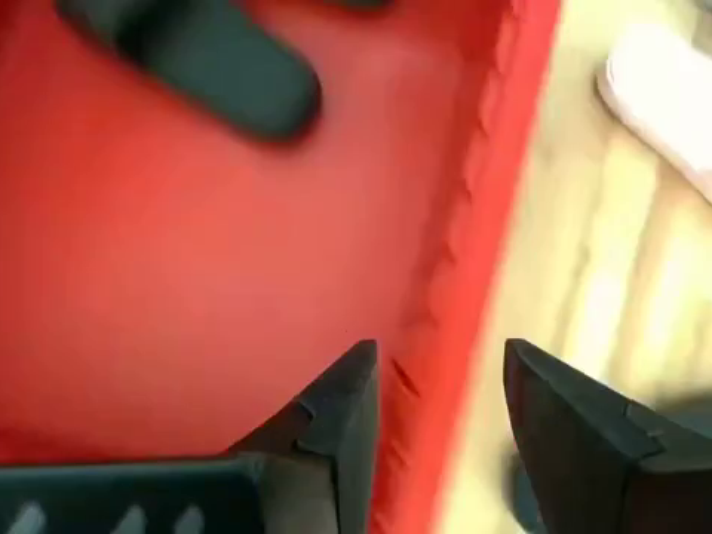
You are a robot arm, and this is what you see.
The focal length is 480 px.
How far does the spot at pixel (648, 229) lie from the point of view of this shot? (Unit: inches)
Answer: 15.9 in.
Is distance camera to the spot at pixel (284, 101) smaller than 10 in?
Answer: No.
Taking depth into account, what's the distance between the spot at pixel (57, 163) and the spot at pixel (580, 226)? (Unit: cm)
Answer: 45.6 cm.
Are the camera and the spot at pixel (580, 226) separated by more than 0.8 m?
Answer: No.
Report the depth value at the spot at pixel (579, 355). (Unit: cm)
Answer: 39.5 cm.
